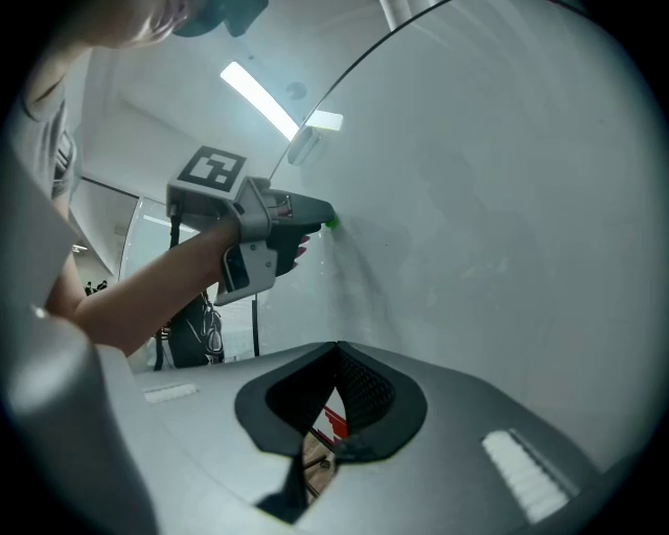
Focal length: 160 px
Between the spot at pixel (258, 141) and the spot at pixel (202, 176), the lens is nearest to the spot at pixel (202, 176).
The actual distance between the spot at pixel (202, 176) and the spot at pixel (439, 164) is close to 22.6cm.
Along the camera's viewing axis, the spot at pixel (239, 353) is 166.8cm out.
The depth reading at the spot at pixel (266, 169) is 237.8cm.
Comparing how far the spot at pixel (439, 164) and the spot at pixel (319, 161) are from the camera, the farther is the spot at pixel (319, 161).
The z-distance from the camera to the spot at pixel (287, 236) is 20.0cm.
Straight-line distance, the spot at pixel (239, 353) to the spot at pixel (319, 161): 224.1cm.
